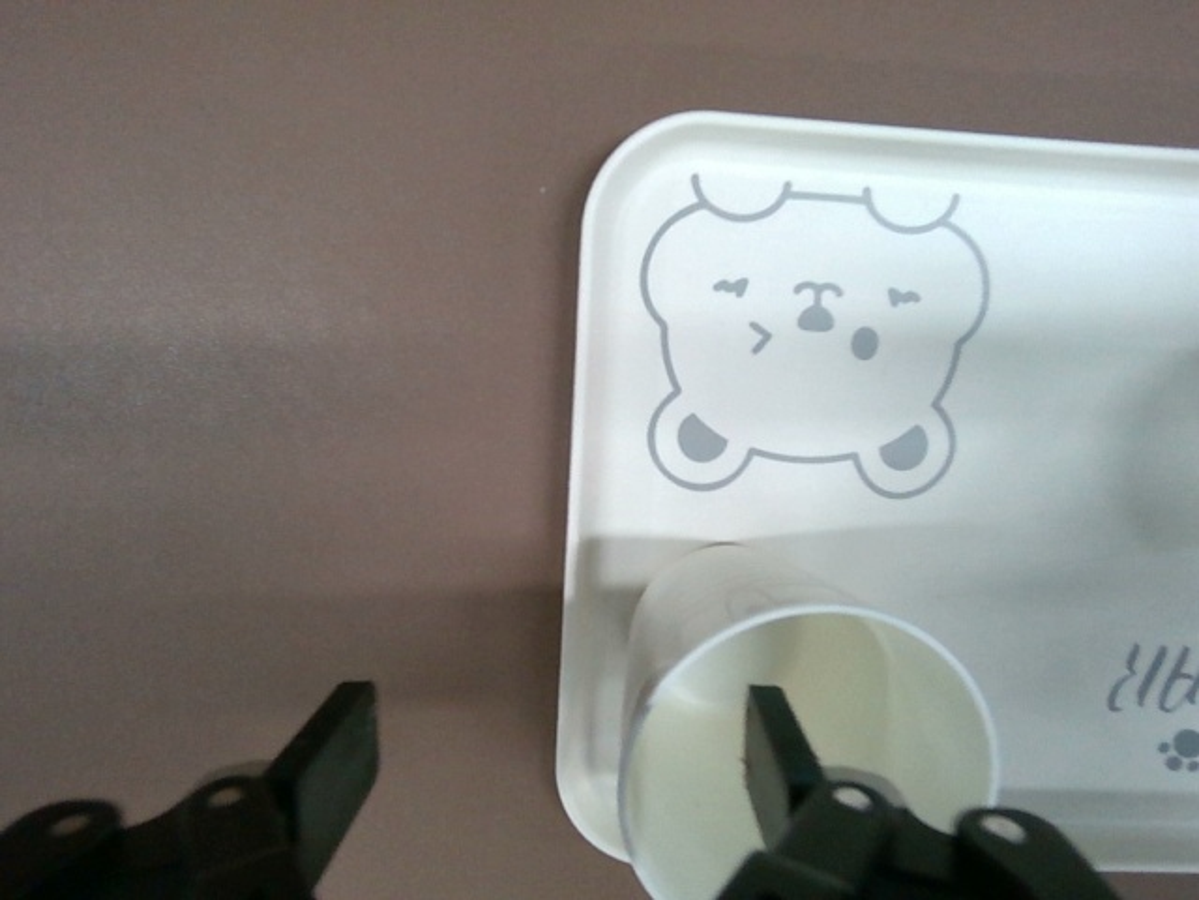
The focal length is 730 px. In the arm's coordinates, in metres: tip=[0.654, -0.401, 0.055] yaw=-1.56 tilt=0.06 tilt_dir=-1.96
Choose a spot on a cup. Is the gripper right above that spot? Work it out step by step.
Cup: at (892, 713)
Going straight down, the gripper lands at: (560, 648)
Gap right in the picture ≈ 0.079 m
Gap up in the picture ≈ -0.001 m
Picture right, in the arm's axes = (cos(yaw), sin(yaw)) = (cos(-1.56), sin(-1.56)) = (0.011, -1.000)
Picture up, in the arm's axes = (-sin(yaw), cos(yaw)) = (1.000, 0.011)
Move = gap right × picture right + gap up × picture up = 0.079 × (0.011, -1.000) + (-0.001) × (1.000, 0.011) = (0.000, -0.079) m
Target = tip + move = (0.654, -0.401) + (0.000, -0.079) = (0.654, -0.480) m
Length of the move = √(0.000² + (-0.079)²) = 0.079 m
Lined up (within 0.02 m)? 0.079 ≥ 0.02, so no
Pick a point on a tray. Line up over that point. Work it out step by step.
Tray: at (892, 357)
Going straight down, the gripper lands at: (560, 648)
Gap right in the picture ≈ 0.100 m
Gap up in the picture ≈ 0.084 m
Picture right, in the arm's axes = (cos(yaw), sin(yaw)) = (cos(-1.56), sin(-1.56)) = (0.011, -1.000)
Picture up, in the arm's axes = (-sin(yaw), cos(yaw)) = (1.000, 0.011)
Move = gap right × picture right + gap up × picture up = 0.100 × (0.011, -1.000) + 0.084 × (1.000, 0.011) = (0.085, -0.099) m
Target = tip + move = (0.654, -0.401) + (0.085, -0.099) = (0.739, -0.500) m
Length of the move = √(0.085² + (-0.099)²) = 0.130 m
Already lined up (within 0.02 m)? 0.130 ≥ 0.02, so no
